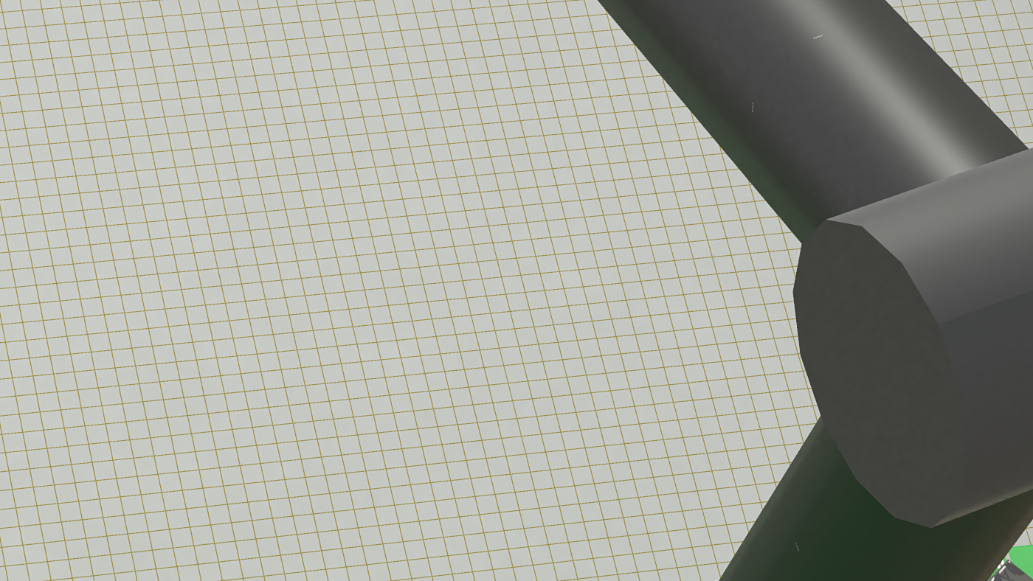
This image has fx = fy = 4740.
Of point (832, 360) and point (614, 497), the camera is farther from point (614, 497).
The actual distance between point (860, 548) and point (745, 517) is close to six feet.
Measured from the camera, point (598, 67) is nine feet away.
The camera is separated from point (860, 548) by three feet.
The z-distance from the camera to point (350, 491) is nine feet.
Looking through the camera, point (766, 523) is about three feet away.
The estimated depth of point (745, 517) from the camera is nine feet.
